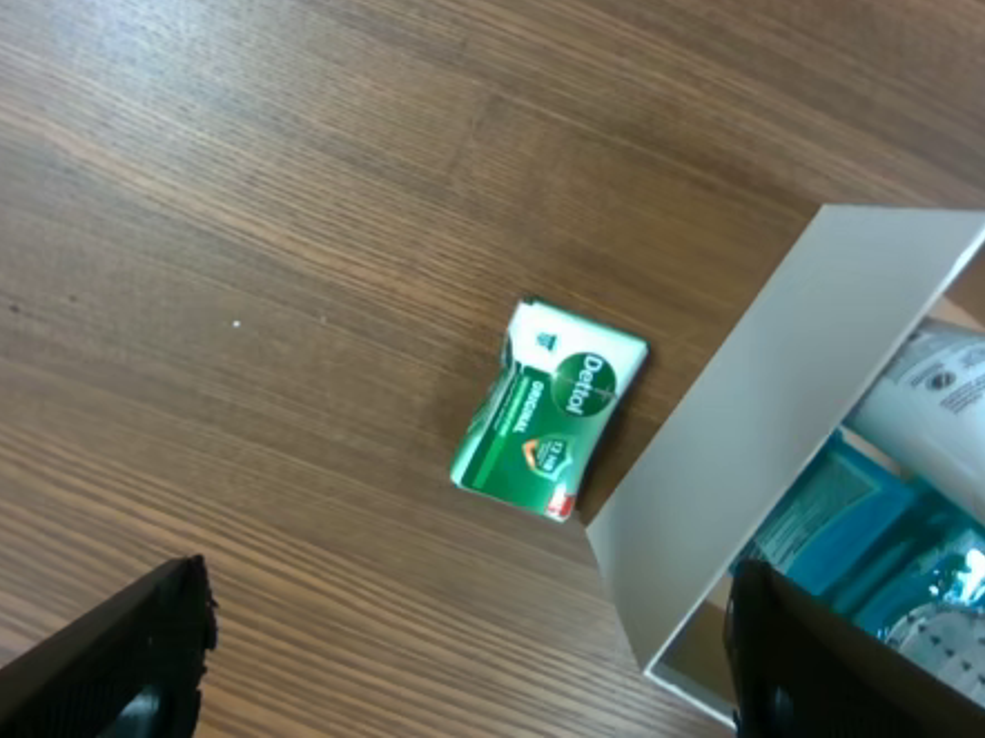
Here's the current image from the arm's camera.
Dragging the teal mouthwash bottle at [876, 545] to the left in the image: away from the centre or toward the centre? toward the centre
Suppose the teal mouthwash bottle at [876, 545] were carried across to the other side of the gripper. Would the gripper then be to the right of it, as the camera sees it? yes
